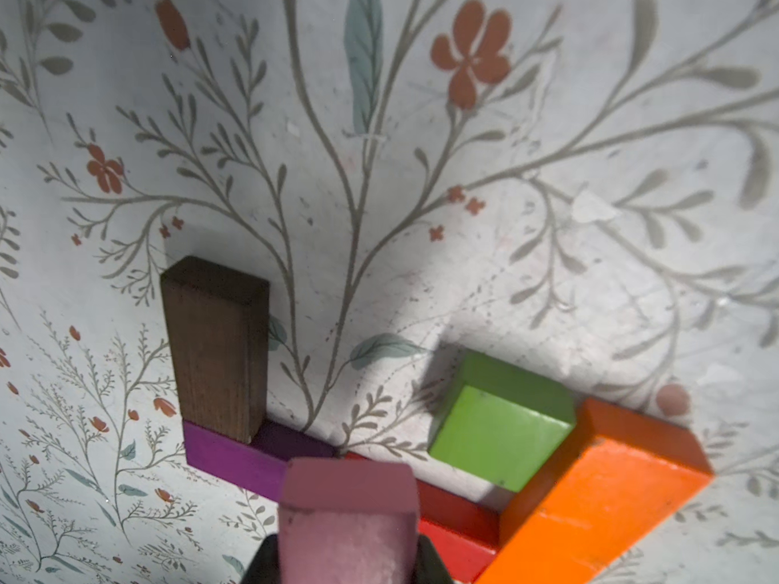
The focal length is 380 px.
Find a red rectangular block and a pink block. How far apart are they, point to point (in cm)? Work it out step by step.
Red rectangular block: pixel (459, 524), depth ≈ 13.8 cm
Pink block: pixel (349, 507), depth ≈ 7.6 cm
Offset in the image plane ≈ 5.0 cm
Depth offset = 13.8 − 7.6 = 6.2 cm
Total distance = √(offset in the image plane² + depth offset²) = √(5.0² + 6.2²) = 8.0 cm
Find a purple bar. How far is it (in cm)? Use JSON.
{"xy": [246, 464], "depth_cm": 15.3}
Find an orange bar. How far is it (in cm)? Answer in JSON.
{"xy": [627, 470], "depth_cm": 10.0}
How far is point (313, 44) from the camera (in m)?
0.084
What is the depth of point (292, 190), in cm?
10.3
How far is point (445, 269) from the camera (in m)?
0.102
